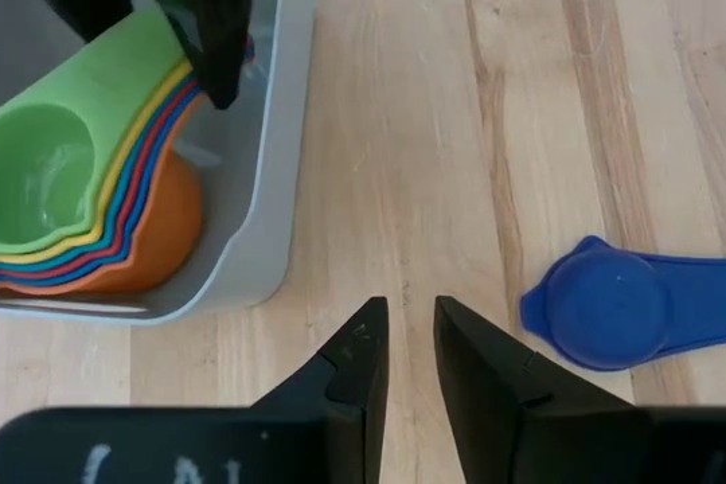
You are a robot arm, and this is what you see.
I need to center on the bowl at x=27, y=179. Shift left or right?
left

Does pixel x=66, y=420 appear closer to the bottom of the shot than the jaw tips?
yes

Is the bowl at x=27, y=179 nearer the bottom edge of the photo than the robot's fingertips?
no

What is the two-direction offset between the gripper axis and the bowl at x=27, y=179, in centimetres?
left by 14.7 centimetres; up by 2.2 centimetres

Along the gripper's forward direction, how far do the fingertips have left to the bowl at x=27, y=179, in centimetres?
7.2 centimetres

